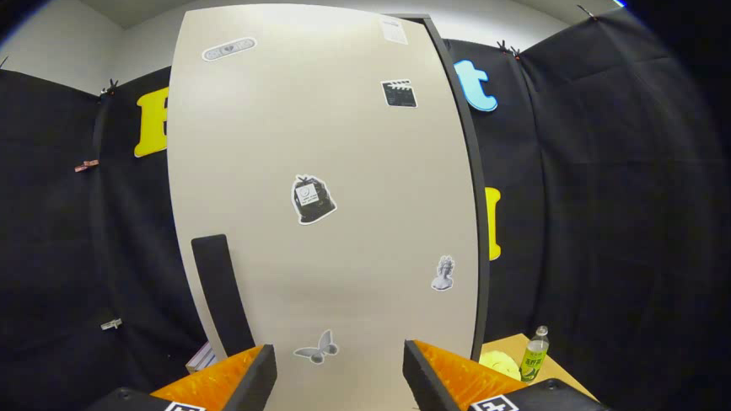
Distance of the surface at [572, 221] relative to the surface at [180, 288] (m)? 1.600 m
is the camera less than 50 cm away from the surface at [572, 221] no
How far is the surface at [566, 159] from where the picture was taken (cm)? 98.2 cm
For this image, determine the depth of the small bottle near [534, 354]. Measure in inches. 23.7 in
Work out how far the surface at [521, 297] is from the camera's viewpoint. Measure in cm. 108.2 cm
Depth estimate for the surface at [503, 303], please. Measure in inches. 42.4 in
